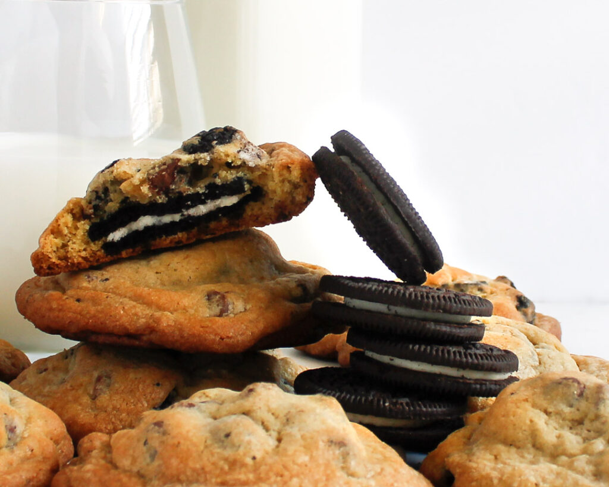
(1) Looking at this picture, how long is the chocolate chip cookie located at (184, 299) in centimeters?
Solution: 8.0 cm
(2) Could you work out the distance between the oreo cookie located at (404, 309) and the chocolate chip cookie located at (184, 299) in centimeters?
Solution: 5.7 cm
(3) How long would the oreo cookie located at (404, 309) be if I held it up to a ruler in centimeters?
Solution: 4.4 cm
